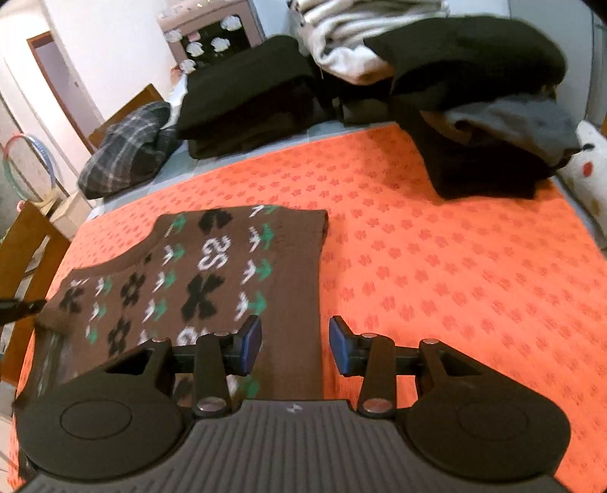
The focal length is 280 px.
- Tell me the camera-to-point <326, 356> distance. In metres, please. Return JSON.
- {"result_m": 0.192}
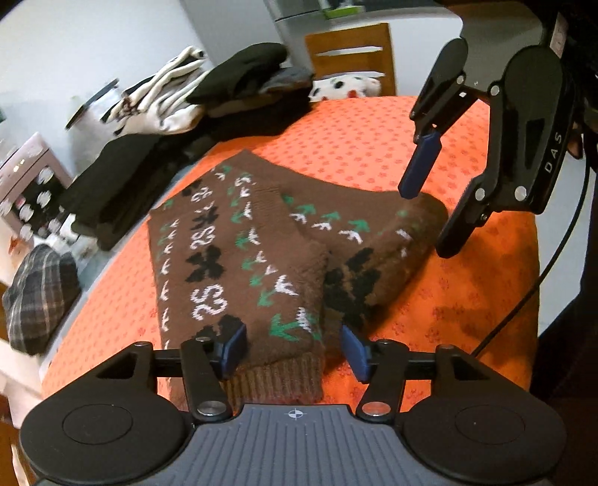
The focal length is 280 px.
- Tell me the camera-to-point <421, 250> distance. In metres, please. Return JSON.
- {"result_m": 0.199}
